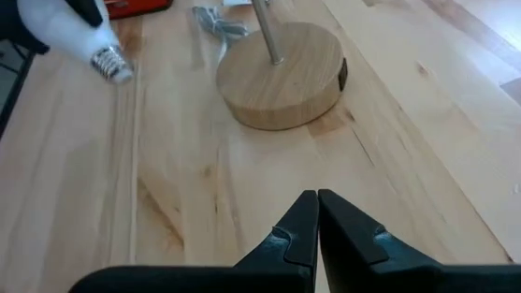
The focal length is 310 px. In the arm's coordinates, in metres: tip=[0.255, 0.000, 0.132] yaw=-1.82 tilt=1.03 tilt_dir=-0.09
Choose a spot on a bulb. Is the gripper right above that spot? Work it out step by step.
Bulb: at (51, 21)
Spot straight below the gripper: (362, 290)
Error right in the image ≈ -0.192 m
Error up in the image ≈ 0.159 m
Image right, in the arm's axes = (cos(yaw), sin(yaw)) = (cos(-1.82), sin(-1.82)) = (-0.247, -0.969)
Image up, in the arm's axes = (-sin(yaw), cos(yaw)) = (0.969, -0.247)
Move = error right × image right + error up × image up = -0.192 × (-0.247, -0.969) + 0.159 × (0.969, -0.247) = (0.201, 0.147) m
Goal = tip + move = (0.255, 0.000) + (0.201, 0.147) = (0.456, 0.147) m
Length of the move = √(0.201² + 0.147²) = 0.249 m
Lined up (within 0.02 m)? 0.249 ≥ 0.02, so no
